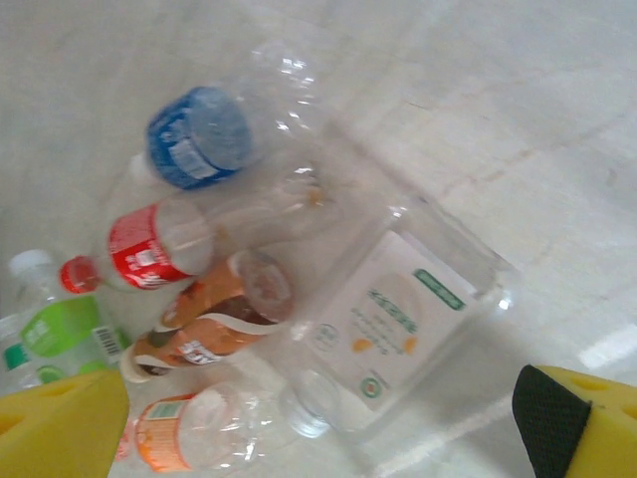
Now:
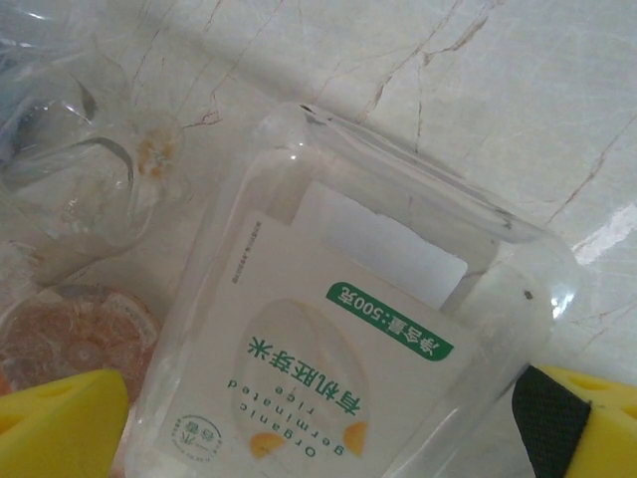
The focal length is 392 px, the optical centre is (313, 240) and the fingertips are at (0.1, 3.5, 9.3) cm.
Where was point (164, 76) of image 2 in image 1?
[335, 157]
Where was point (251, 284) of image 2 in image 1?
[380, 262]
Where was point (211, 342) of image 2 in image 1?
[351, 287]
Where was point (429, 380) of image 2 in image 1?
[451, 319]
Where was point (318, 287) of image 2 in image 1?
[410, 269]
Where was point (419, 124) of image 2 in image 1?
[465, 212]
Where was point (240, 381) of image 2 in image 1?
[358, 310]
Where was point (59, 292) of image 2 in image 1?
[253, 254]
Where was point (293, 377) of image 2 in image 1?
[386, 311]
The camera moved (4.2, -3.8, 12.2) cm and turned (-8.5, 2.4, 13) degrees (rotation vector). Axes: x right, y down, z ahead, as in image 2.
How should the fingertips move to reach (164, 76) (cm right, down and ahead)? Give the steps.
Same point in image 1: (335, 157)
Lens distortion: small
Without the rotation = (335, 157) rotated by (8.5, -2.4, -13) degrees = (292, 93)
Shift in x = 292 − 164 = 128 px
Pixels from centre = 292 − 313 = -21 px
Depth = (focal length × move right − pixels from centre × move ahead) / shift = (392 × 4.2 − (-21) × 12.2) / 128 = (1646.4 − (-256.2)) / 128 = 1902.6 / 128 = 14.9 cm
Right of the camera = (x − centre x) × depth / focal length = (164 − 313) × 14.9 / 392 = -5.7 cm
Down from the camera = (y − centre y) × depth / focal length = (76 − 240) × 14.9 / 392 = -6.2 cm
Offset = (right, down, depth) − fingertips = (-5.7, -6.2, 14.9) − (0.1, 3.5, 9.3) = (-5.8, -9.7, 5.6) cm
If I closed now, would that point be between the fingertips? no
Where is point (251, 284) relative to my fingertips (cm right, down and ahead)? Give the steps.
Same point in image 1: (380, 262)
Lens distortion: small
Without the rotation = (380, 262) rotated by (8.5, -2.4, -13) degrees = (360, 190)
Shift in x = 360 − 251 = 109 px
Pixels from centre = 360 − 313 = 47 px
Depth = (focal length × move right − pixels from centre × move ahead) / shift = (392 × 4.2 − 47 × 12.2) / 109 = (1646.4 − 573.4) / 109 = 1073 / 109 = 9.8 cm
Right of the camera = (x − centre x) × depth / focal length = (251 − 313) × 9.8 / 392 = -1.6 cm
Down from the camera = (y − centre y) × depth / focal length = (284 − 240) × 9.8 / 392 = 1.1 cm
Offset = (right, down, depth) − fingertips = (-1.6, 1.1, 9.8) − (0.1, 3.5, 9.3) = (-1.7, -2.4, 0.5) cm
If I closed now, would that point be between the fingertips? no
